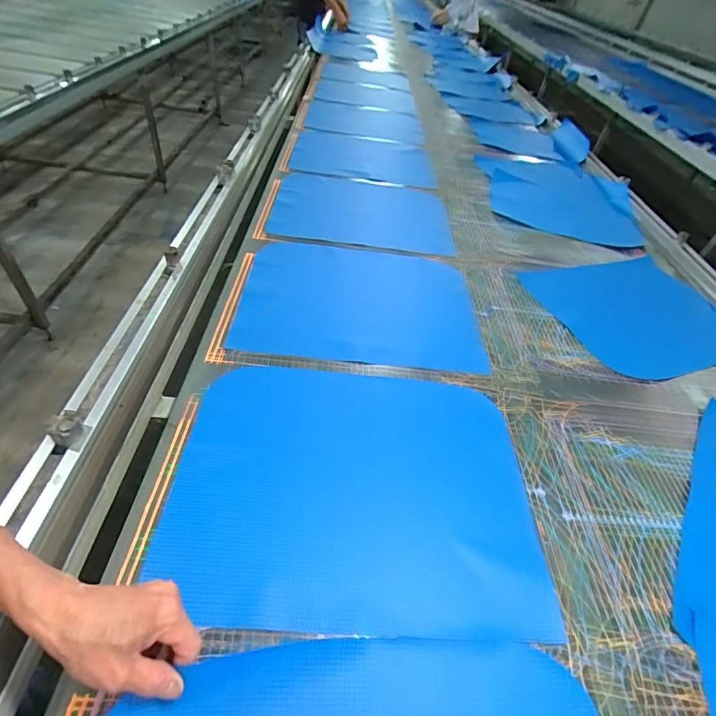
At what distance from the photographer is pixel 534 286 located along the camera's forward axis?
875 millimetres

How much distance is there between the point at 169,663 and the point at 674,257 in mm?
1289

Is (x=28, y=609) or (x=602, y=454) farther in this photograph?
(x=602, y=454)

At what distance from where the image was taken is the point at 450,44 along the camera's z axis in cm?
232.0

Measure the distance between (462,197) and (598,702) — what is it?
41.40 inches

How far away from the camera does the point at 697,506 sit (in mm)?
566

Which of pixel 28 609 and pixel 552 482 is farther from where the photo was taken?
pixel 552 482

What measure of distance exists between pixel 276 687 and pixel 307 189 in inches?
40.51

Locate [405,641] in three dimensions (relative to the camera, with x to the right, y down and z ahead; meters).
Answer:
(0.048, 0.288, 0.415)

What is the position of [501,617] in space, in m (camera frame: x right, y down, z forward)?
(0.154, 0.280, 0.440)

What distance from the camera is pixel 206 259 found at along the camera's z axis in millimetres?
785

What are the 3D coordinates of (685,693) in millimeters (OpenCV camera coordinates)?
(336, 344, 419)

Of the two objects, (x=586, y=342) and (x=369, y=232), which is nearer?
(x=586, y=342)

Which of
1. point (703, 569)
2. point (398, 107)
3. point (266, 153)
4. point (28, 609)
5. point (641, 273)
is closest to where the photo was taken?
point (28, 609)

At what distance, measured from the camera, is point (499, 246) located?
0.959m

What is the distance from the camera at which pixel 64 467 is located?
0.474m

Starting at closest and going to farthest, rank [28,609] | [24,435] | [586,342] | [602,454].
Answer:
[28,609] → [602,454] → [586,342] → [24,435]

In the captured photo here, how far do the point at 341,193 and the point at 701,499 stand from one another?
3.254 ft

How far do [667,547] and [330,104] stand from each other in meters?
1.844

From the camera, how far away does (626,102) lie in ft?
6.016

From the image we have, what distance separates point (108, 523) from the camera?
0.452 m

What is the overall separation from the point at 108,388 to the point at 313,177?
2.727 ft

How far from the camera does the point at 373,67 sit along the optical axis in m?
2.066
